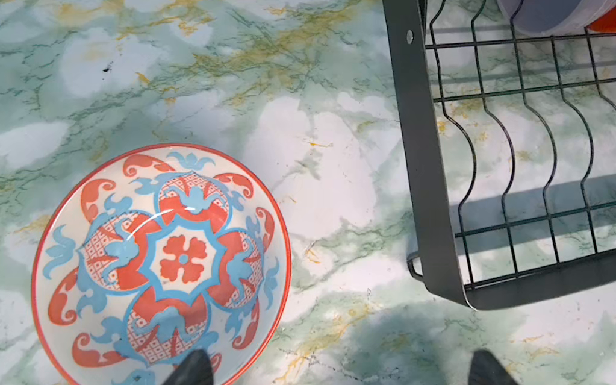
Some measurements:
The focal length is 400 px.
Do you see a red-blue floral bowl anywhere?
Yep.
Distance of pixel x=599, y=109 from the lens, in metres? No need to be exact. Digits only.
0.33
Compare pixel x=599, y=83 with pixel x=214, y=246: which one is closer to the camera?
pixel x=214, y=246
